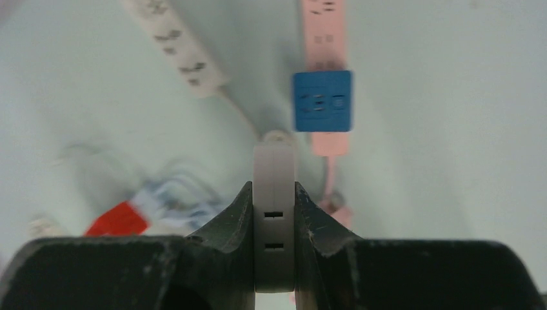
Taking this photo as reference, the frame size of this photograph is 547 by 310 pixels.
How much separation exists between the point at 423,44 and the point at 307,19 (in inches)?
5.30

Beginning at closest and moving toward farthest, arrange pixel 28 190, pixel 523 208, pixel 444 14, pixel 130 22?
pixel 444 14
pixel 523 208
pixel 130 22
pixel 28 190

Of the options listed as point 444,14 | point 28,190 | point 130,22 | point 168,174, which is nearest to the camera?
point 444,14

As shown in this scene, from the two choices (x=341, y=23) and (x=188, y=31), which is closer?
(x=341, y=23)

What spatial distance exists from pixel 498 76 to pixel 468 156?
0.095 m

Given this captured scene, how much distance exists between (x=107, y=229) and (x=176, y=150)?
0.488 feet

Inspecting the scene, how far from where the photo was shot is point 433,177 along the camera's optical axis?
13.92 inches

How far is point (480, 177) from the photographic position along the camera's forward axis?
34.0cm

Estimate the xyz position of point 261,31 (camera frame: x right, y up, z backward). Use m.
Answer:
(-0.018, 0.156, -0.347)

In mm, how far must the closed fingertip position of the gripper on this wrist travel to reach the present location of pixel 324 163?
237

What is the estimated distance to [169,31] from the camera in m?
0.343

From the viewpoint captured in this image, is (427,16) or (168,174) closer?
(427,16)

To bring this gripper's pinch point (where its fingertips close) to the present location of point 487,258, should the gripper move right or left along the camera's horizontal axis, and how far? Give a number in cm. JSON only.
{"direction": "right", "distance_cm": 2.6}

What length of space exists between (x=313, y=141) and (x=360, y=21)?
15.0 centimetres

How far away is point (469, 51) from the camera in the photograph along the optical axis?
0.995ft

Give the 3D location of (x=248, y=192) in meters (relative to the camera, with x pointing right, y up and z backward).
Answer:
(-0.012, -0.016, -0.125)

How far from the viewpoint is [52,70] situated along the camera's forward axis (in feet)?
1.422

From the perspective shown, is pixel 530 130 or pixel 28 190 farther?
pixel 28 190

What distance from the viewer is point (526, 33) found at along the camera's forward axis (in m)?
0.287

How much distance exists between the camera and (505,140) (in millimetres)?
322

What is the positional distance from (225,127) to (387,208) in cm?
25.3

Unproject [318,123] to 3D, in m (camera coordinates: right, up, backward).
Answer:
(0.043, 0.033, -0.277)

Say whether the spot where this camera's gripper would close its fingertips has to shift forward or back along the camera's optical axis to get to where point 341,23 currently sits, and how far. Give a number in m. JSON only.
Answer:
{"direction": "forward", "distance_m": 0.152}

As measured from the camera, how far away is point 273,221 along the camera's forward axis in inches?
4.55

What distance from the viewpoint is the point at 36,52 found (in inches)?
16.91

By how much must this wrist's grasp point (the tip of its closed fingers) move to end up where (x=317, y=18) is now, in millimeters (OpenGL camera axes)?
(46, 170, -157)

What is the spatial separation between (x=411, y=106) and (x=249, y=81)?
0.206 meters
